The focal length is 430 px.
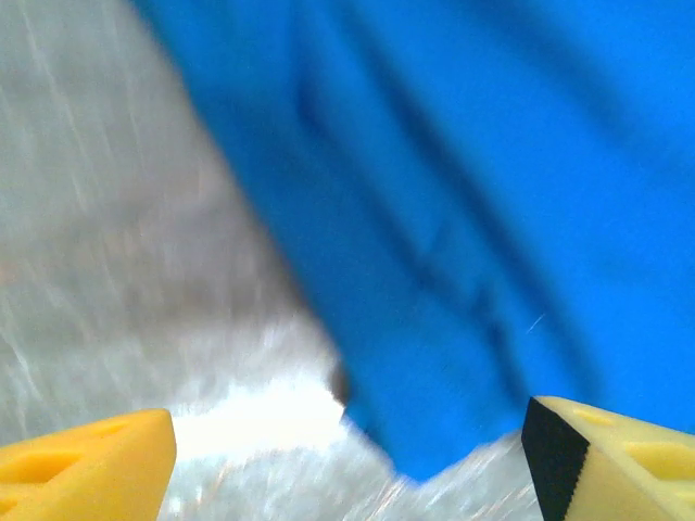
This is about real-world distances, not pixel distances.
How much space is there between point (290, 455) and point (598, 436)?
0.120 meters

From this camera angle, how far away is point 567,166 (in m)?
0.182

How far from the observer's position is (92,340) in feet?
0.463

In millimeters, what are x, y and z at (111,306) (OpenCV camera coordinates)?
(-77, 15, 142)

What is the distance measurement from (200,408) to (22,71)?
0.123 m

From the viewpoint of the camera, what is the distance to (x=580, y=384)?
187mm

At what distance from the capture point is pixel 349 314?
16.1 cm

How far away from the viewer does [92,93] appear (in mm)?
136

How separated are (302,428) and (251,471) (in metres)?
0.024

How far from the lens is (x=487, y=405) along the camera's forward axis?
17.7cm

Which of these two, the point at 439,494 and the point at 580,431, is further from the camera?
the point at 439,494

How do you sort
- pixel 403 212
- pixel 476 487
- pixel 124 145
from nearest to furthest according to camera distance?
pixel 124 145, pixel 403 212, pixel 476 487

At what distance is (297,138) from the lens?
150 mm

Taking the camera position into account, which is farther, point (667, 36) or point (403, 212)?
point (667, 36)

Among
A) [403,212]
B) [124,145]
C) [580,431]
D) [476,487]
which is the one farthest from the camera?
[476,487]

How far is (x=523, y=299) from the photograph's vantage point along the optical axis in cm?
17.9

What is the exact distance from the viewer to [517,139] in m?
0.175

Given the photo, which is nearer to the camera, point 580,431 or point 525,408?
point 580,431

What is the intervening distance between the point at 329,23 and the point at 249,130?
4.8 cm

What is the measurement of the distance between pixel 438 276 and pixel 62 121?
0.140 meters

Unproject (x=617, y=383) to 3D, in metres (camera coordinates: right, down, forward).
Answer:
(0.126, 0.056, 0.194)

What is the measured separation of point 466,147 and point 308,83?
6.6 cm

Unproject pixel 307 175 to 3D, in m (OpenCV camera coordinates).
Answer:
(-0.012, -0.031, 0.152)
